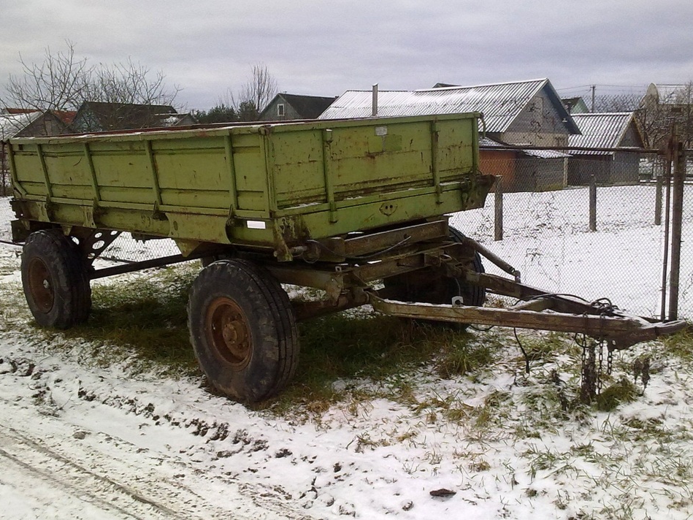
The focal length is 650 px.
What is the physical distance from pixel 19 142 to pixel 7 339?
1.98 m

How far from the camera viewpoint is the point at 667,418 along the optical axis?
13.4 feet

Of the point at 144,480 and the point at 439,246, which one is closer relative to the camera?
the point at 144,480

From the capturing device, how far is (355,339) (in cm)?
575

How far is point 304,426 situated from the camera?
14.1 feet

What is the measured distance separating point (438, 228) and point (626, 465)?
236 centimetres

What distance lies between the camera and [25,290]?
6.85 meters

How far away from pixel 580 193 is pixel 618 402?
18403 mm

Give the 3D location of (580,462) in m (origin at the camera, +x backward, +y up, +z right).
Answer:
(-3.63, -1.13, 1.31)

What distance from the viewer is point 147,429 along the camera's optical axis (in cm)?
446

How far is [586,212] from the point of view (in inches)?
588

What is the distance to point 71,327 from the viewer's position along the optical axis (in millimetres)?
6616

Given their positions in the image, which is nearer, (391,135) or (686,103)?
(391,135)

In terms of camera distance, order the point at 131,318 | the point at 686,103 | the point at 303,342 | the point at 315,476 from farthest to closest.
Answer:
the point at 686,103, the point at 131,318, the point at 303,342, the point at 315,476

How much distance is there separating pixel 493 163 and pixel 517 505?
23614 mm

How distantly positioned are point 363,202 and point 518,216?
1027cm

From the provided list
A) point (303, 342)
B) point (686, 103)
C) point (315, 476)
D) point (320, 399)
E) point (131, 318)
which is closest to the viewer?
point (315, 476)

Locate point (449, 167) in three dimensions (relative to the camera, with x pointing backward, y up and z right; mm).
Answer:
(-5227, 741, 826)

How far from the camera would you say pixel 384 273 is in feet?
15.8

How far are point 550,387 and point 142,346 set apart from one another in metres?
3.64

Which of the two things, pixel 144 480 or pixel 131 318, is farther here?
pixel 131 318

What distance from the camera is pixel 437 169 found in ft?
16.6

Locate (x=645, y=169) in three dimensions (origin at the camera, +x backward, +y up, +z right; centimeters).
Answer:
(-3535, 493, 1620)
